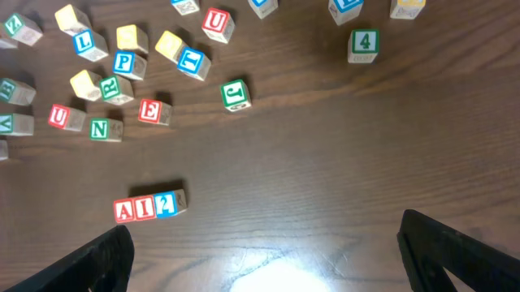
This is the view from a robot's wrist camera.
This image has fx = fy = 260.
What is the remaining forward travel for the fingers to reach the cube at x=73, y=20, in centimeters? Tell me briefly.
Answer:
Around 34.7 cm forward.
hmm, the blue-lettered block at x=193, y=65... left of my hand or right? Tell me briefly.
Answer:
My answer: left.
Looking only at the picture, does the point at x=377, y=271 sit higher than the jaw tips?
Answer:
No.
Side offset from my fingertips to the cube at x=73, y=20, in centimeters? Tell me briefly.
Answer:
27.0 cm left, approximately.
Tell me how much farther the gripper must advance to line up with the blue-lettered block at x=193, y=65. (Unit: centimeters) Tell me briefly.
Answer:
Approximately 28.2 cm.
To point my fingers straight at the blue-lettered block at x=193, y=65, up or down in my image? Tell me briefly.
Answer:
Needs to go up.
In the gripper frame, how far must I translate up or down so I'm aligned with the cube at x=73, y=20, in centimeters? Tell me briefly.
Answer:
Just 7.8 cm up.
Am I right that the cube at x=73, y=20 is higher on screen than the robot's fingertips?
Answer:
Yes.
